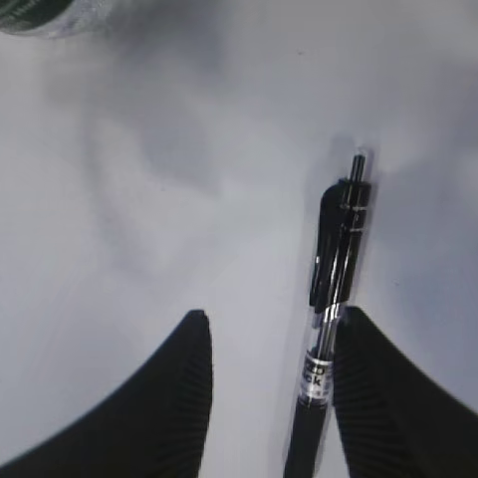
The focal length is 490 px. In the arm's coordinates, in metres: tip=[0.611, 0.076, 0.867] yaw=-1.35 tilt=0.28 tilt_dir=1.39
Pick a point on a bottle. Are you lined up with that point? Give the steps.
Bottle: pixel (51, 19)
Where the gripper would land: (311, 233)
Offset right in the picture ≈ -0.079 m
Offset up in the picture ≈ 0.073 m
Picture right, in the arm's axes = (cos(yaw), sin(yaw)) = (cos(-1.35), sin(-1.35)) = (0.219, -0.976)
Picture up, in the arm's axes = (-sin(yaw), cos(yaw)) = (0.976, 0.219)
Move = offset right * picture right + offset up * picture up = -0.079 * (0.219, -0.976) + 0.073 * (0.976, 0.219) = (0.054, 0.093) m
New position = tip + move = (0.611, 0.076) + (0.054, 0.093) = (0.665, 0.169) m
Length of the move = sqrt(0.054^2 + 0.093^2) = 0.108 m
Lined up (within 0.02 m)? 0.108 >= 0.02, so no
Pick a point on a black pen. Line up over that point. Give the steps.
Black pen: pixel (346, 199)
Where the gripper would land: (311, 233)
Offset right in the picture ≈ 0.013 m
Offset up in the picture ≈ 0.016 m
Picture right, in the arm's axes = (cos(yaw), sin(yaw)) = (cos(-1.35), sin(-1.35)) = (0.219, -0.976)
Picture up, in the arm's axes = (-sin(yaw), cos(yaw)) = (0.976, 0.219)
Move = offset right * picture right + offset up * picture up = 0.013 * (0.219, -0.976) + 0.016 * (0.976, 0.219) = (0.018, -0.009) m
New position = tip + move = (0.611, 0.076) + (0.018, -0.009) = (0.629, 0.067) m
Length of the move = sqrt(0.018^2 + (-0.009)^2) = 0.02012 m
Lined up to begin with (within 0.02 m)? 0.02012 >= 0.02, so no
